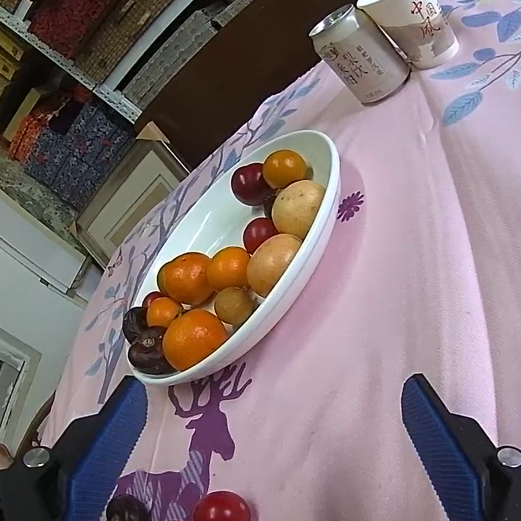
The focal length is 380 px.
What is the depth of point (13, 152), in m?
1.35
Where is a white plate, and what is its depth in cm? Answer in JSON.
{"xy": [213, 224], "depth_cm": 41.4}
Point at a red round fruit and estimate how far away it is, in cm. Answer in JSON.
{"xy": [220, 516], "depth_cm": 16.6}
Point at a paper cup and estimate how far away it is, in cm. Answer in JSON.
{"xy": [402, 4], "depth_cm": 24.2}
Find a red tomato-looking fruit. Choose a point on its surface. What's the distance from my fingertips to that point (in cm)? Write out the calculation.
Where the fingertips would meet: pixel (279, 383), depth ~ 12.9 cm
Red tomato-looking fruit: pixel (250, 191), depth ~ 34.1 cm
Ahead = object depth - fingertip depth = 34.1 - 12.9 = 21.2 cm
Right of the fingertips ~ -2.4 cm
Down from the fingertips ~ -11.7 cm
Total distance = sqrt(ahead**2 + right**2 + down**2) = sqrt(21.2**2 + (-2.4)**2 + (-11.7)**2) = 24.3 cm
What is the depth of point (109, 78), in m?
1.08
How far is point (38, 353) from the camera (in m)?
1.25
